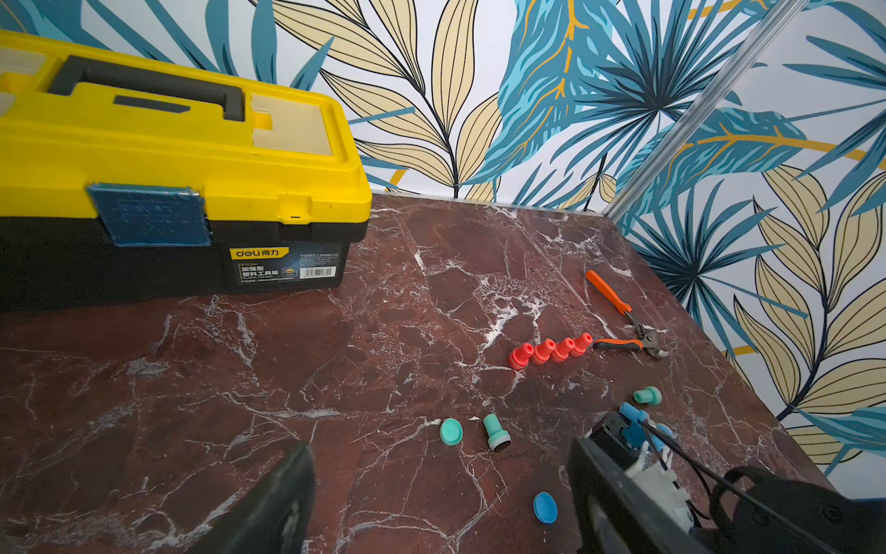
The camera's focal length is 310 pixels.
[request] Which way, and how far, should the hand shift sideways to be centered on the teal cap seen at (450, 430)? In centimetres, please.
[reply] Maybe 0.9 cm to the right.
[request] How far does the arm still need to advance before the fingertips are even with the teal cap seen at (450, 430)? In centimetres, please.
[reply] Close to 18.5 cm.
